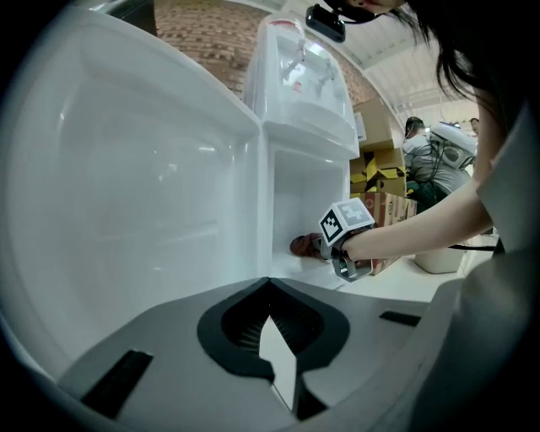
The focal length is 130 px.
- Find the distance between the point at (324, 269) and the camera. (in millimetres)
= 342
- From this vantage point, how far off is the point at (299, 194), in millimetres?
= 477
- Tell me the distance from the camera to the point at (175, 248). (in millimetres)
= 118
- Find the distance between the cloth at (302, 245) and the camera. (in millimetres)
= 404
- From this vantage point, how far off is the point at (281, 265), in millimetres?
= 359
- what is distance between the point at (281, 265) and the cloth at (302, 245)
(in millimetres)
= 97
